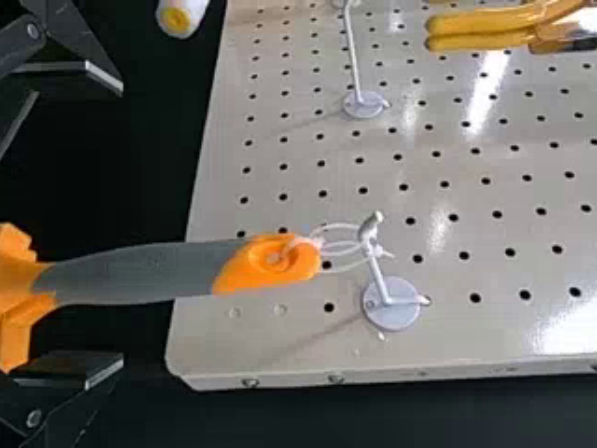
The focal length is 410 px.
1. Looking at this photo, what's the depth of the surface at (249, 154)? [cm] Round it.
Approx. 32 centimetres.
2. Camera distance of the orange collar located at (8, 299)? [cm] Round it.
Approx. 17 centimetres.
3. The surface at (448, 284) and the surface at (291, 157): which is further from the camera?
The surface at (291, 157).
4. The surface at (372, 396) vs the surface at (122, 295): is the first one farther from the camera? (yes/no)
Yes.
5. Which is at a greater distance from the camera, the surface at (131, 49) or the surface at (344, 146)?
The surface at (131, 49).
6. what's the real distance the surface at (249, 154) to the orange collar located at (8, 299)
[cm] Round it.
Approx. 19 centimetres.
